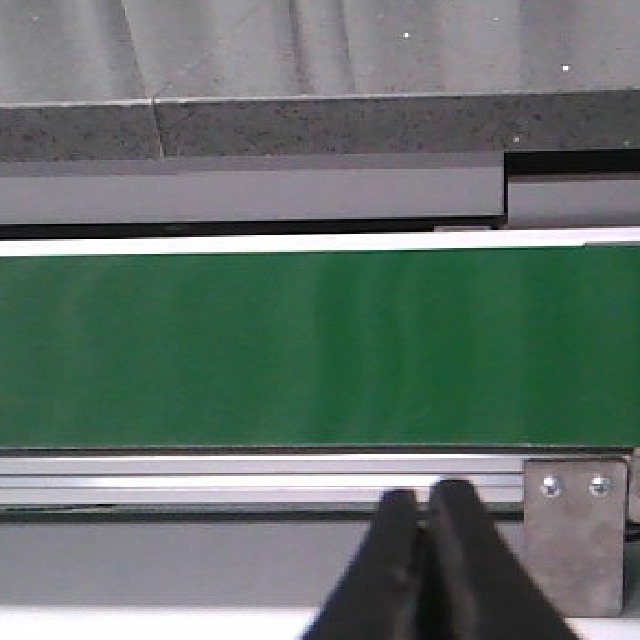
1. Reading the photo left to right like a line of English text, do you come to the metal bracket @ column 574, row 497 before or after the photo's centre?
after
2. Suppose the planner flips the frame vertically. Which side, right or left, holds the metal bracket?
right
